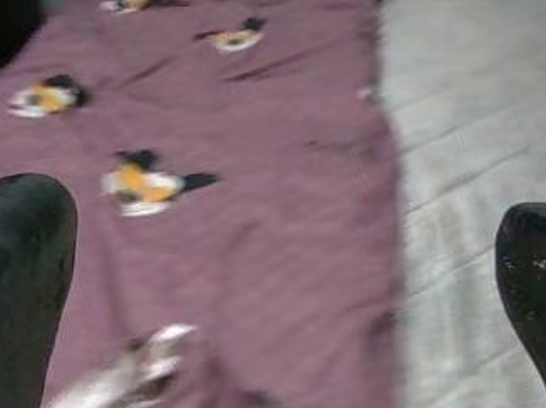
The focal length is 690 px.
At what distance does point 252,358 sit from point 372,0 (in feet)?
2.889

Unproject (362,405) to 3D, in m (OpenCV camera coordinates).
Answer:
(0.062, 0.142, 0.491)

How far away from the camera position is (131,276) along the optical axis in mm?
626

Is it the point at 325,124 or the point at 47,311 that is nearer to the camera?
the point at 47,311

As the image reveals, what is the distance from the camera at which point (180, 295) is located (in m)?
0.603

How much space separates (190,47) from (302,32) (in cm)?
18.3

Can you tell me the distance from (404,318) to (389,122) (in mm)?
341

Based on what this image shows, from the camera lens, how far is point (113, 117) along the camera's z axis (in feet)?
2.969

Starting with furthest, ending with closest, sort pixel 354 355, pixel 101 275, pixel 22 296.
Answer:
1. pixel 101 275
2. pixel 354 355
3. pixel 22 296

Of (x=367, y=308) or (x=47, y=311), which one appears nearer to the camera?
(x=47, y=311)

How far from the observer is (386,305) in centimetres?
57.1

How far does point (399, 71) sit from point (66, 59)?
1.732 ft

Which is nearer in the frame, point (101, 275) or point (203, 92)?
point (101, 275)

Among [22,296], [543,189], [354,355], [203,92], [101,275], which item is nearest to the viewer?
[22,296]

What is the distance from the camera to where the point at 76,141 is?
854 mm

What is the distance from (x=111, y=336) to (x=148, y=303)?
0.047 metres

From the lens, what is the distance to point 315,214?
2.269ft

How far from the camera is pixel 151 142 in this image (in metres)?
0.846

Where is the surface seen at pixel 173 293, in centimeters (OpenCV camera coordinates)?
(-8.9, 7.9, 60.5)

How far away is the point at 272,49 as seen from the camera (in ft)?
3.469

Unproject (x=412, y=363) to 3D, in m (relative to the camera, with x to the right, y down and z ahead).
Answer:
(0.110, 0.127, 0.555)

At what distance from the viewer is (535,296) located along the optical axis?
0.096 m

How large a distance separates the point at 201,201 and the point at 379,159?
21.1 cm
